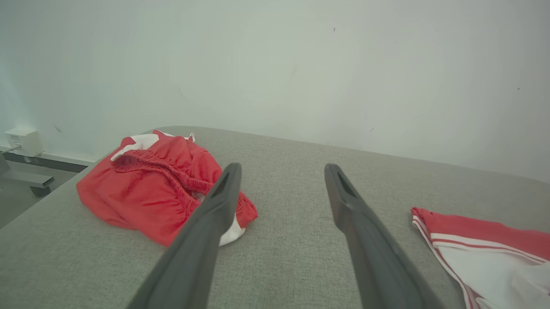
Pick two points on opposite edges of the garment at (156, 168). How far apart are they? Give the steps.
True size: about 14.8 cm
Opposite edges: (115, 225), (181, 136)
Size in the image = sqrt((181 - 115)^2 + (225 - 136)^2) = 111 px
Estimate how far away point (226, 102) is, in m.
0.624
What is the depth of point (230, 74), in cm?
58.5
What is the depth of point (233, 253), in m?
0.211
